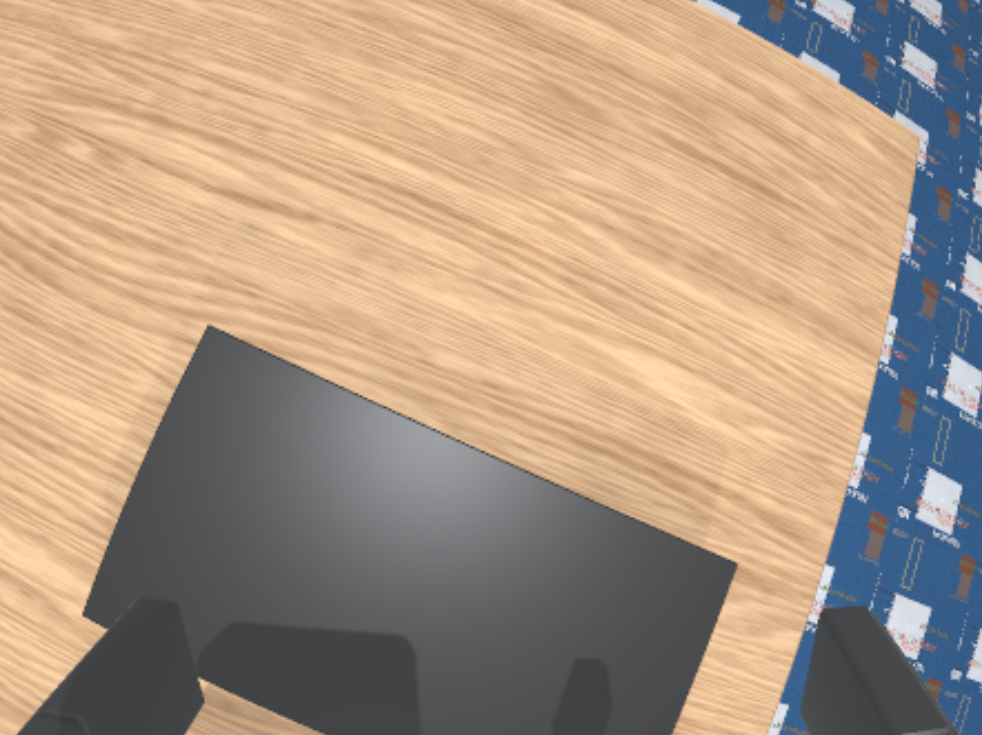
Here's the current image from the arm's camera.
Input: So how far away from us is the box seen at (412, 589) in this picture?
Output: 0.221 meters.
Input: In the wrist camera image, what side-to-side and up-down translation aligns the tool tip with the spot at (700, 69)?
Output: 0.080 meters right, 0.137 meters up.
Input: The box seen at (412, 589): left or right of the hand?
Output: Left.
